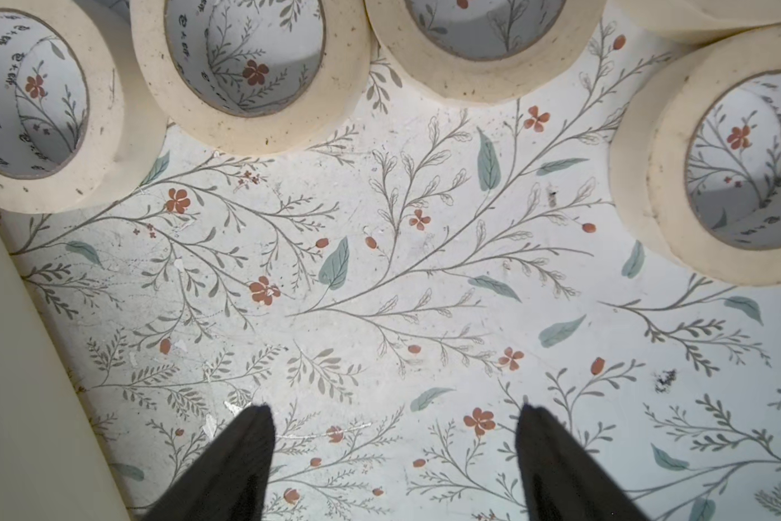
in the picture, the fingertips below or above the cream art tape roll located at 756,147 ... Below.
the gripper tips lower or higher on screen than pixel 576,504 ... Higher.
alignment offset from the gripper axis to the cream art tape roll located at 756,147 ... Right: 20.7 centimetres, then up: 2.2 centimetres.
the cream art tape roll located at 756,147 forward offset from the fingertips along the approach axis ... 15.2 centimetres.
